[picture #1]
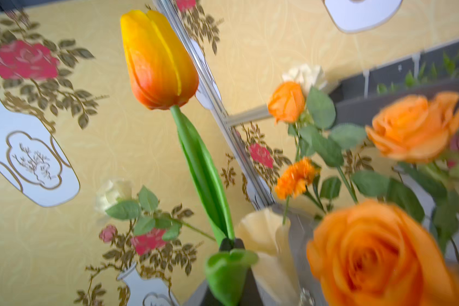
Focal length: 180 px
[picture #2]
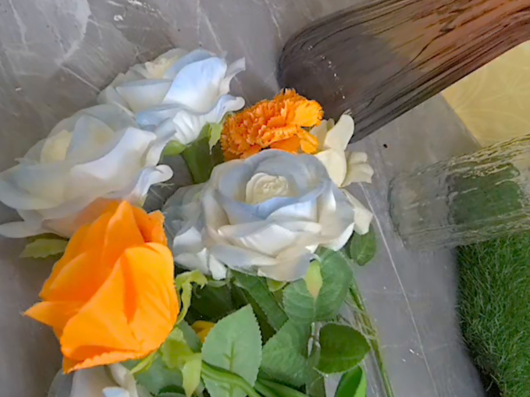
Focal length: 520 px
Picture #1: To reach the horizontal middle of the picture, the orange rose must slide left.
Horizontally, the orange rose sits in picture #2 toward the left.
